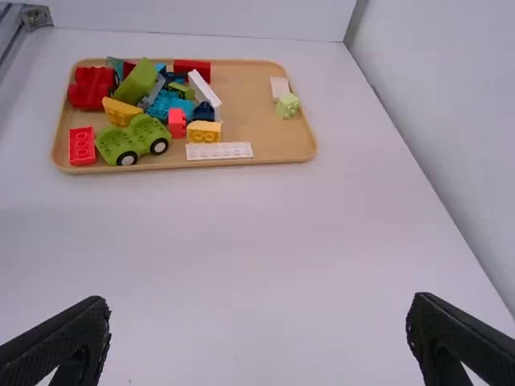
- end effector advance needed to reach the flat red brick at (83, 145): 348 mm
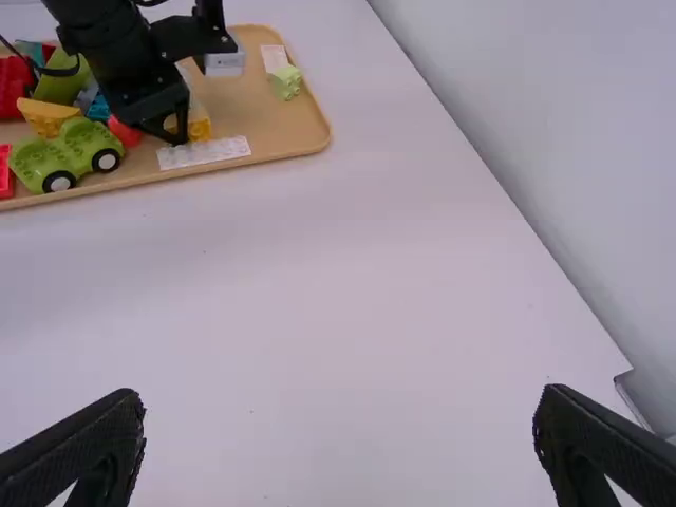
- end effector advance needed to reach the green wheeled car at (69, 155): 330 mm
